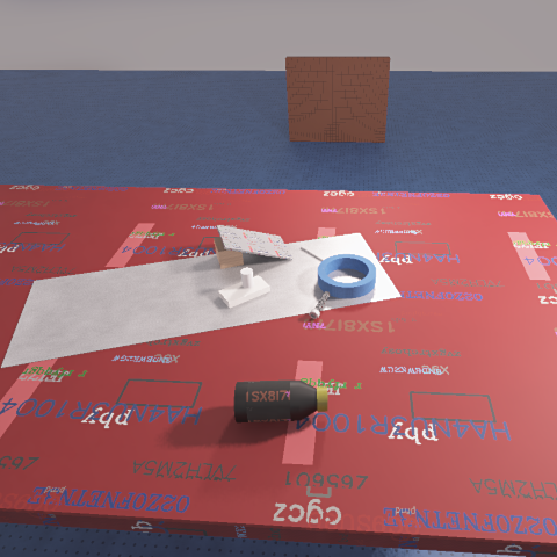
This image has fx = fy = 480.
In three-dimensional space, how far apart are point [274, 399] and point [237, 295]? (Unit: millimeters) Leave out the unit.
264
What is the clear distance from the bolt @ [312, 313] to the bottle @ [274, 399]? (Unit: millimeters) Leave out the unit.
157
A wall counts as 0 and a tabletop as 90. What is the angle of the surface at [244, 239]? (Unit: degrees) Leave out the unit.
67
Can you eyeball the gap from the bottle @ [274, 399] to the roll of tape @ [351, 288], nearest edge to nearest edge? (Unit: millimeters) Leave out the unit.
220
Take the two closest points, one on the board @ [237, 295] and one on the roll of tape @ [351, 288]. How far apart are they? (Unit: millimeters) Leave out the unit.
84
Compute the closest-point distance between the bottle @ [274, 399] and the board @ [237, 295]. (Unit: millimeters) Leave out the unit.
196
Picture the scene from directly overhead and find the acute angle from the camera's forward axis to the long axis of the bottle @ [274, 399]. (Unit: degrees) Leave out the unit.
85
